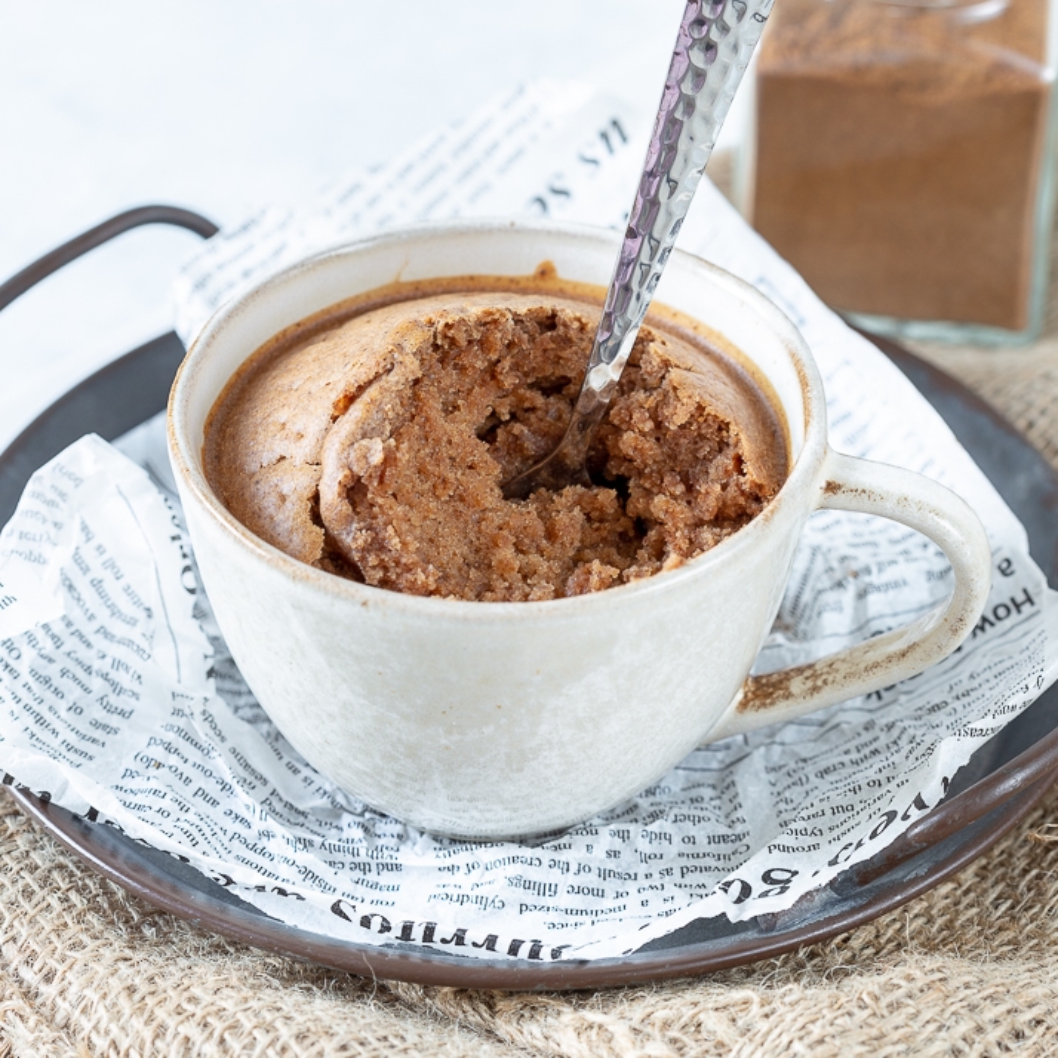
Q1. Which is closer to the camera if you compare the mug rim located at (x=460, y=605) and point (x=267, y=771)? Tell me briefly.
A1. The mug rim located at (x=460, y=605) is the nearer one.

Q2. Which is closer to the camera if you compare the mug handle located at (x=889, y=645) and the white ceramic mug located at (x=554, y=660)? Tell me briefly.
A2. The white ceramic mug is the nearer one.

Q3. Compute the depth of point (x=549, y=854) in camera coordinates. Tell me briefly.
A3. That's 33 centimetres.

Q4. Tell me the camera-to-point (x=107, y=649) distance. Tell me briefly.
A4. About 36 centimetres.

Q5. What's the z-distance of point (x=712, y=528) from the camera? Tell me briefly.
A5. Depth: 32 centimetres.

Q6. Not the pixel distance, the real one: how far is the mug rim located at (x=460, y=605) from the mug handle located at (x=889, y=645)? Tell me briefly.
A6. Just about 8 centimetres.

